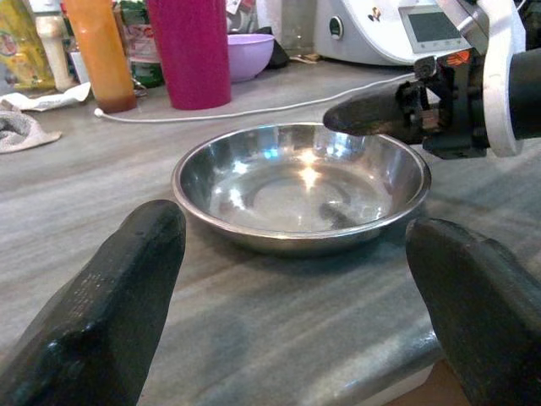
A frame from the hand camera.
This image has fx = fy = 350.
- How far into the scene is point (303, 290), counting from the camera? Reply in plain English.
- About 16.3 cm.
- Point (222, 238) further away than point (28, 143)?
- no
- the depth at point (181, 29)? Reply in plain English.
- 39.5 cm, roughly.
- How much distance separates the camera from point (390, 140)? Reply in plain English.
- The camera is 22.6 cm from point (390, 140).
